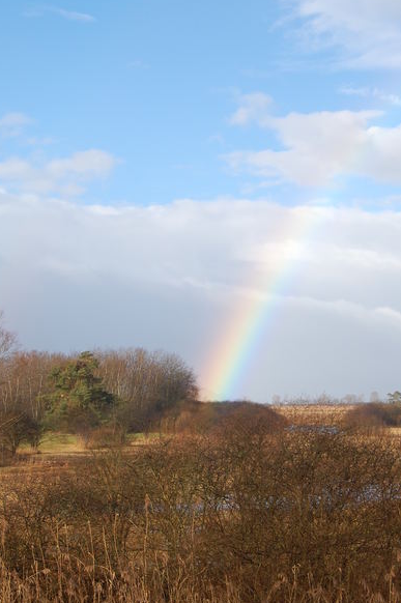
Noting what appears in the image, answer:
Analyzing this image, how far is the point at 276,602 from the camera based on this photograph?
798 centimetres

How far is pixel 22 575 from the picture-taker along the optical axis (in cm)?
1034

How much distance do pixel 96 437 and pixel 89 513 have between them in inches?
634

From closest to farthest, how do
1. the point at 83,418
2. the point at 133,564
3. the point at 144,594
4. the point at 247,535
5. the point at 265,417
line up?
the point at 144,594 → the point at 133,564 → the point at 247,535 → the point at 265,417 → the point at 83,418

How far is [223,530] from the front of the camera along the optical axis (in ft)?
31.8

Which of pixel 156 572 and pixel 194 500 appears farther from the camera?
pixel 194 500

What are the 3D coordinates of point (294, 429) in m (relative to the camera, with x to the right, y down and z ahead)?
(1.43, 1.95, 10.78)

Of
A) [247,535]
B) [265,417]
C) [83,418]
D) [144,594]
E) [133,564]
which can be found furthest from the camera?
[83,418]

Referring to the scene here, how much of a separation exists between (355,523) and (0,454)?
33304mm

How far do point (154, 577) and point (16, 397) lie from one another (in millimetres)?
47142

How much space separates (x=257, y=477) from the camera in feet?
33.2

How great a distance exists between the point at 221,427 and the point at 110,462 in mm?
1978

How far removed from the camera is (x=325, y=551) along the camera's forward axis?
9069mm

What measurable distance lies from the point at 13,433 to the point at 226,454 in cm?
3289

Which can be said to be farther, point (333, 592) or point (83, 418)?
point (83, 418)

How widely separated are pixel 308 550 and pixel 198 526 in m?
1.78

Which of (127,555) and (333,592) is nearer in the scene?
(333,592)

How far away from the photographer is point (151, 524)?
412 inches

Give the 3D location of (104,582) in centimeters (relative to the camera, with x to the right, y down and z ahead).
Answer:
(-120, 352, 886)

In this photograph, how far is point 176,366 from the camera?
205 ft

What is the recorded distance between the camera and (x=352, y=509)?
971 centimetres

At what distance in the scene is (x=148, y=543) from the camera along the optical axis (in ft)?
32.9

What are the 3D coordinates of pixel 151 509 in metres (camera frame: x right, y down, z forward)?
(-0.70, 2.98, 10.19)
